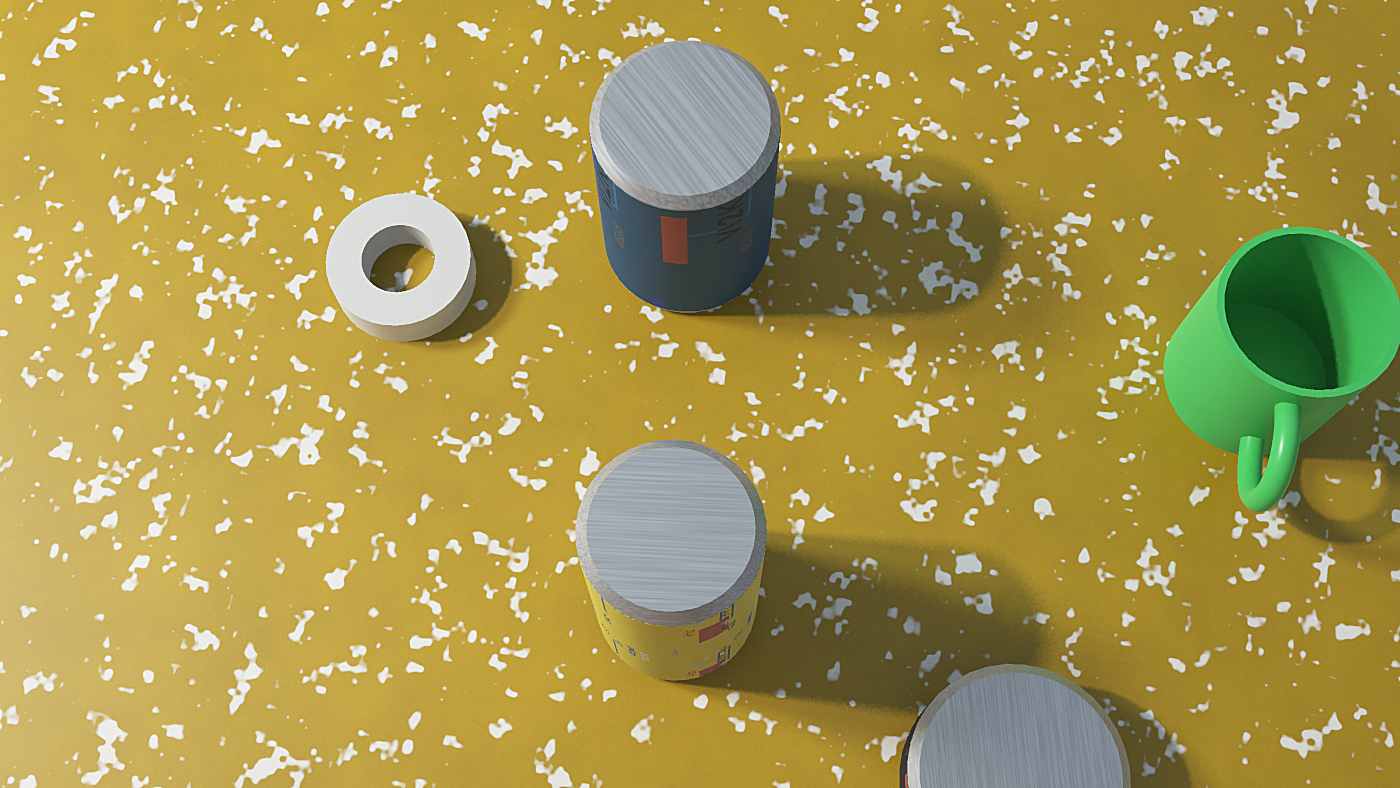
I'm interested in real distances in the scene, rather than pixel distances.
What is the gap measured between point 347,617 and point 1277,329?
16.44 inches

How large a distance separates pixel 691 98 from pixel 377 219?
0.543ft

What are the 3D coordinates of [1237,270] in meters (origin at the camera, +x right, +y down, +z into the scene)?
(0.221, -0.051, 0.653)

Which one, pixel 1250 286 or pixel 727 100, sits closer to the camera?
pixel 727 100

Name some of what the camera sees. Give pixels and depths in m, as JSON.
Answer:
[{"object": "mug", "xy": [1294, 335], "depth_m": 0.693}]

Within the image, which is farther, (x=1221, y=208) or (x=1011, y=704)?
(x=1221, y=208)

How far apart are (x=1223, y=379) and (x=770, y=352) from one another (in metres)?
0.19

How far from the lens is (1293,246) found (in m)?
0.64

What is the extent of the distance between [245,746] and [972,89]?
16.98 inches

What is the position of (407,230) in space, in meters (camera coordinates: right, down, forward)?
(-0.129, -0.072, 0.700)

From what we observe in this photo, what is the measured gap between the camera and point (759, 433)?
683mm

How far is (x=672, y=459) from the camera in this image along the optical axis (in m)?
0.55

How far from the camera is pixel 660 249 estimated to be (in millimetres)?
638

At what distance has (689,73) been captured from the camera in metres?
0.62

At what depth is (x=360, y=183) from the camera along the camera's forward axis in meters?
0.72

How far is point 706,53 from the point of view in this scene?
61.9cm

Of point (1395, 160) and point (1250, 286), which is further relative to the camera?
point (1395, 160)

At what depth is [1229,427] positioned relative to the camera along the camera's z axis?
658mm
